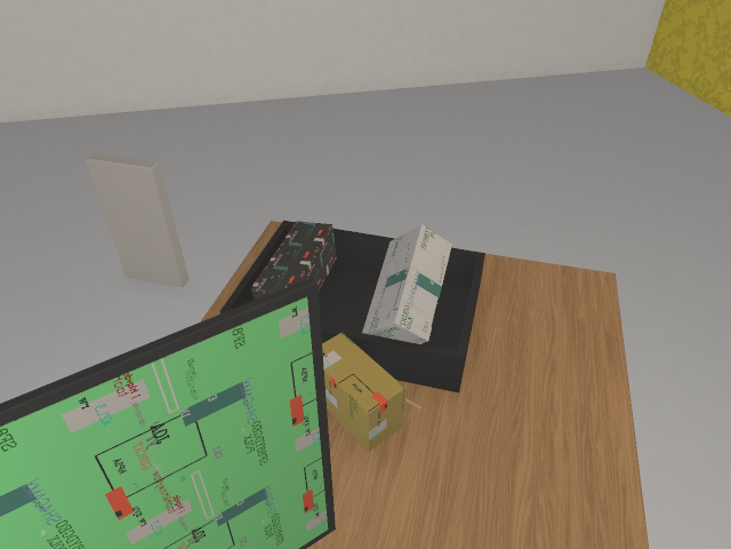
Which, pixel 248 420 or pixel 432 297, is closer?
pixel 248 420

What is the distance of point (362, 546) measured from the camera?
0.687 meters

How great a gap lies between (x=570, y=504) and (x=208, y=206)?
2.308 metres

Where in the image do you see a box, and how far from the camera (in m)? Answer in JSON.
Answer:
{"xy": [409, 287], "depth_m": 0.838}

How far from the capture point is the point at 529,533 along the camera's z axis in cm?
69.5

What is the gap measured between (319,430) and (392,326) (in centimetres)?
34.2

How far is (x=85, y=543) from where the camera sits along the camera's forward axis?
0.402m

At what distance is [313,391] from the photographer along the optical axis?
18.01 inches

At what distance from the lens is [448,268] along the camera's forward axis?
1.037 m

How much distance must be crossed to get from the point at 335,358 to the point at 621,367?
0.461 metres

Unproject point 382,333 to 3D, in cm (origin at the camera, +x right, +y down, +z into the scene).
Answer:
(2.5, 8.7, 85.1)

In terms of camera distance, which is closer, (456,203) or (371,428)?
(371,428)

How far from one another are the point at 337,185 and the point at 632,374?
1610 mm

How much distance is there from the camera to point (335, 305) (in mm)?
1011

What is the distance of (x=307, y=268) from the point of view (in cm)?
93.6

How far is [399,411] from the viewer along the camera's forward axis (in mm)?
785

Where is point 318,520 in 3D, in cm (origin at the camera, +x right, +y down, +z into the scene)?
(-4.7, 24.6, 57.7)
